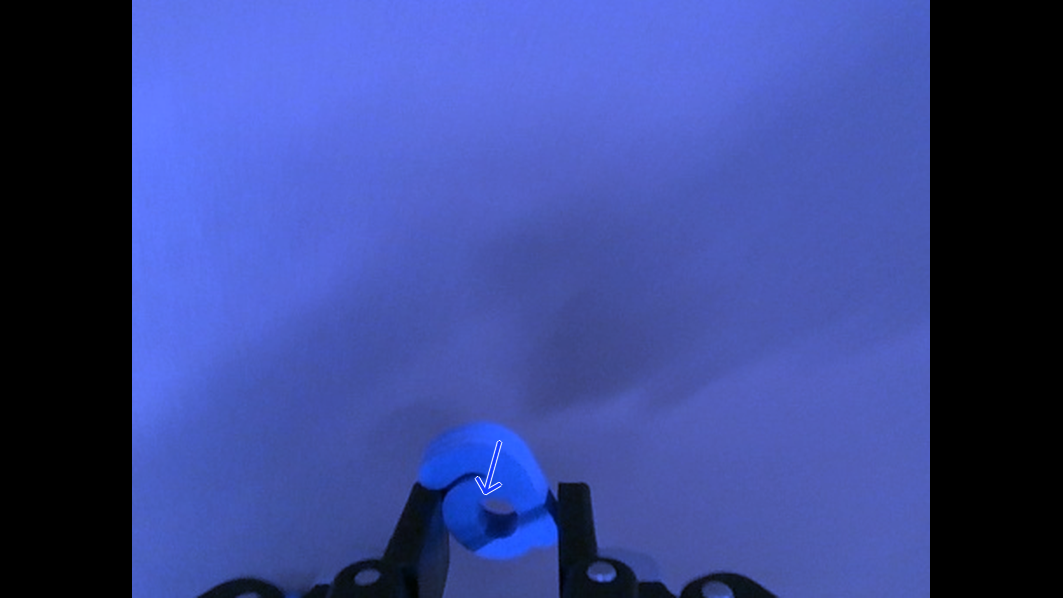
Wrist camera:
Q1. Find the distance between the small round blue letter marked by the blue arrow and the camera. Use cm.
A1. 14.8 cm

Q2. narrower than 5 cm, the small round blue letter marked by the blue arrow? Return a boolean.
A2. true

